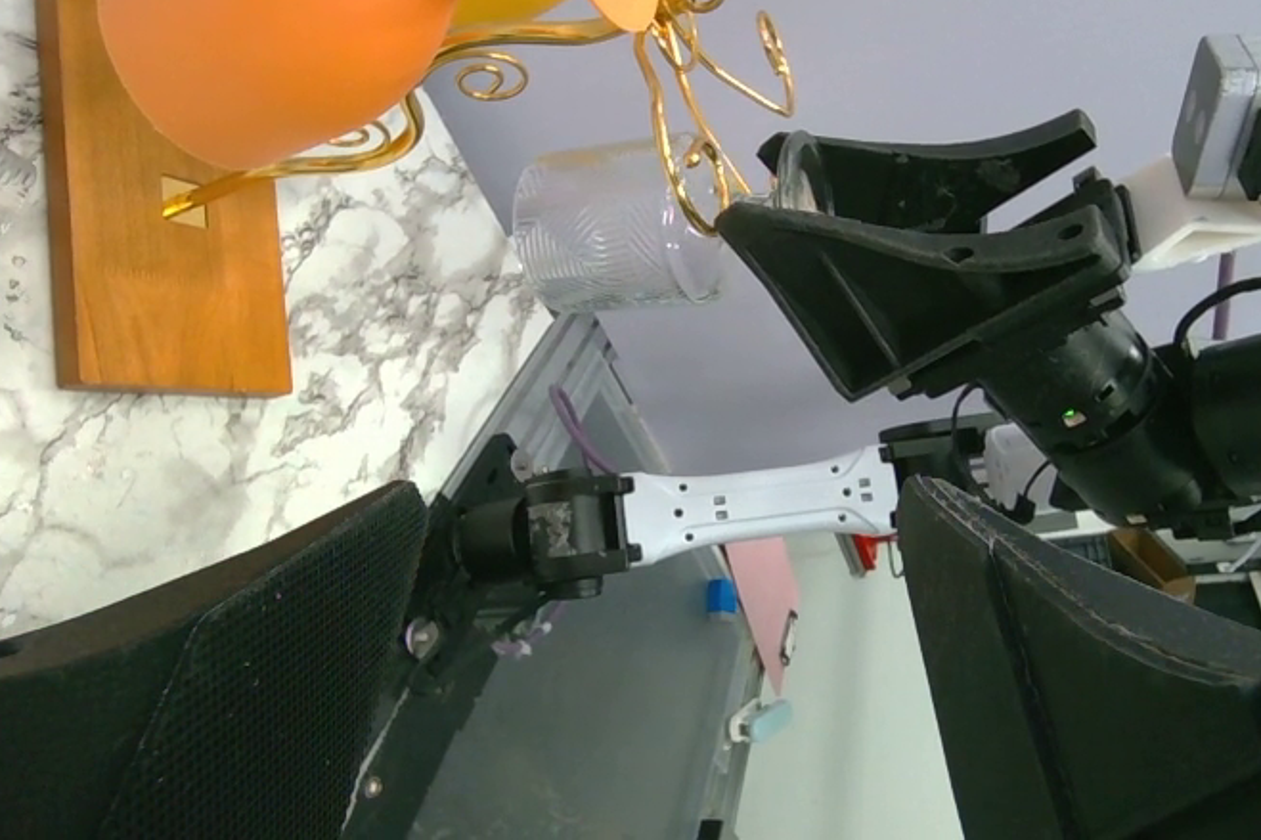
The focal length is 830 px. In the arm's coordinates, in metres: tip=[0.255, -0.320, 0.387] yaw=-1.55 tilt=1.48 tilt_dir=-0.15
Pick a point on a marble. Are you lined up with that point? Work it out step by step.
Marble: at (62, 496)
Where the gripper would land if lowered straight down: left of the image
Error right in the image ≈ 0.070 m
Error up in the image ≈ 0.091 m
Image right, in the arm's axes = (cos(yaw), sin(yaw)) = (cos(-1.55), sin(-1.55)) = (0.021, -1.000)
Image up, in the arm's axes = (-sin(yaw), cos(yaw)) = (1.000, 0.021)
Move = error right × image right + error up × image up = 0.070 × (0.021, -1.000) + 0.091 × (1.000, 0.021) = (0.092, -0.068) m
Goal = tip + move = (0.255, -0.320) + (0.092, -0.068) = (0.347, -0.388) m
Distance to move = √(0.092² + (-0.068)²) = 0.114 m
Lined up (within 0.02 m)? 0.114 ≥ 0.02, so no
